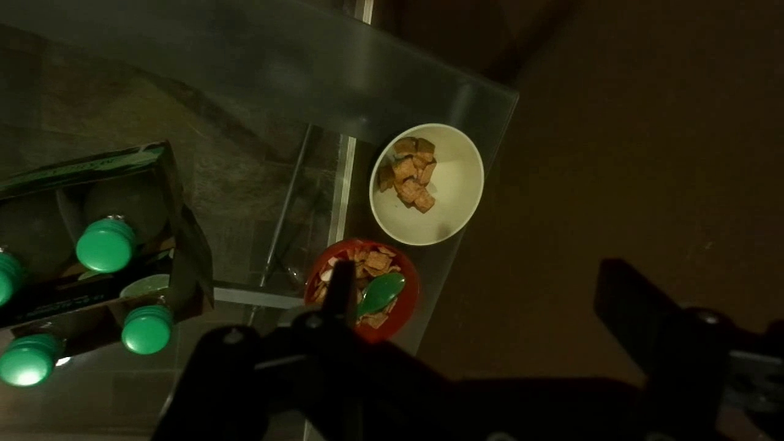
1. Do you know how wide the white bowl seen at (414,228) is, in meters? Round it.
Close to 0.11 meters.
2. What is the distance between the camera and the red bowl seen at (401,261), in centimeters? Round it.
About 45 centimeters.
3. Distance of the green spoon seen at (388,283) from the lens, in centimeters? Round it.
I'd estimate 46 centimeters.
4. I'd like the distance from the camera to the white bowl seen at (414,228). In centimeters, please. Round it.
44 centimeters from the camera.
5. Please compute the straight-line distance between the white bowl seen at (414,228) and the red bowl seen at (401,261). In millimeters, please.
About 37 millimeters.
